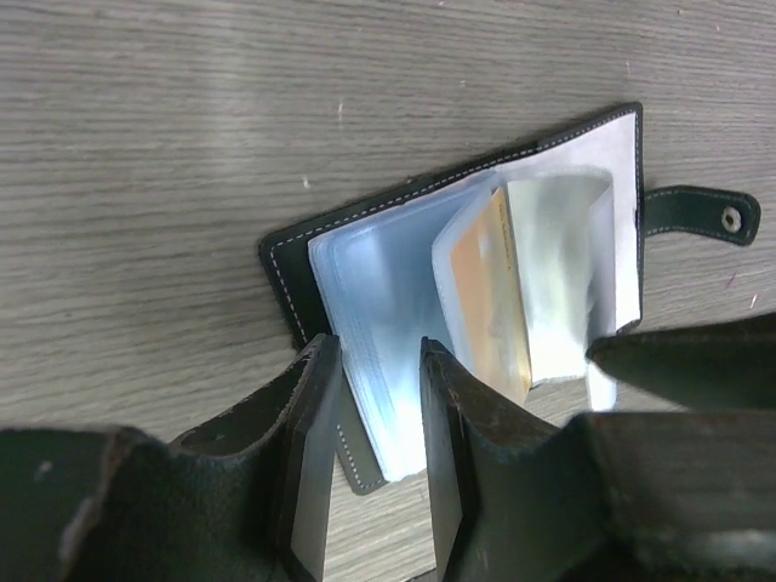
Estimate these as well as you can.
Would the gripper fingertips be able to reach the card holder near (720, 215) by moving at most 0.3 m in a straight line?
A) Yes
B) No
A
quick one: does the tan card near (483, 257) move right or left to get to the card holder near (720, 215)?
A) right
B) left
A
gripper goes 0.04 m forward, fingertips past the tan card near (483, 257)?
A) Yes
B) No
A
